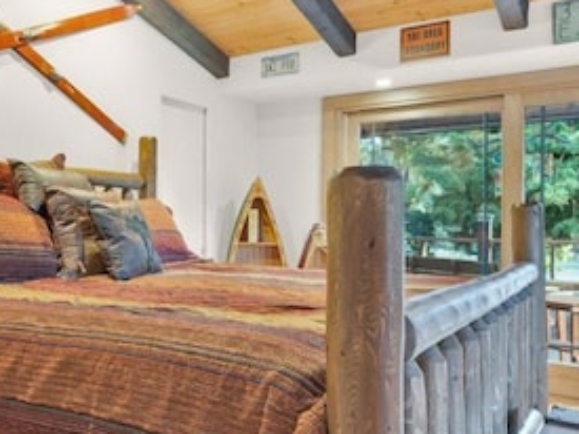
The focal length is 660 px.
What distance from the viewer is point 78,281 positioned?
7.87 ft

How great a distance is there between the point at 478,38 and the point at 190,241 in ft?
7.48

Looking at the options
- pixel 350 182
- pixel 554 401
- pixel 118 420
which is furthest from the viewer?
pixel 554 401

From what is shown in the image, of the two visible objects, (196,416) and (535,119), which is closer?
(196,416)

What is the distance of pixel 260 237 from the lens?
17.6 feet

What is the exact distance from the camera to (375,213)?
1.10 meters

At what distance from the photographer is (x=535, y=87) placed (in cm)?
459

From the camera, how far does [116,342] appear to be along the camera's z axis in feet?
4.58

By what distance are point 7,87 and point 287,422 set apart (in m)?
2.73

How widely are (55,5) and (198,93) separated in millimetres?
1476

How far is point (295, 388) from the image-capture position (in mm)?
1170

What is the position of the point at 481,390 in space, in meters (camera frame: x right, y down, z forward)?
(0.46, 0.43, 1.75)

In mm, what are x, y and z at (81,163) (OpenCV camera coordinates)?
(-1208, -310, 3696)

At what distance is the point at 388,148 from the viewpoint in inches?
208

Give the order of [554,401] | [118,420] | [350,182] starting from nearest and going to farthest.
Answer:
[350,182], [118,420], [554,401]

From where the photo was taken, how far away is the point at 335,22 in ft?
14.5

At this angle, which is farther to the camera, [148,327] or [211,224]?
[211,224]

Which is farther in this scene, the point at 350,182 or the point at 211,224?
the point at 211,224

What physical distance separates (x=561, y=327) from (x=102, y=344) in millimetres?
3884

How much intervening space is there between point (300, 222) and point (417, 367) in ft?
13.6

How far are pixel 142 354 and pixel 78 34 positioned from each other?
9.38ft

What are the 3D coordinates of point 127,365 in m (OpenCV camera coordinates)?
(-0.34, 0.31, 1.34)

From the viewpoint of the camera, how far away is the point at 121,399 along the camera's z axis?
1.32 meters
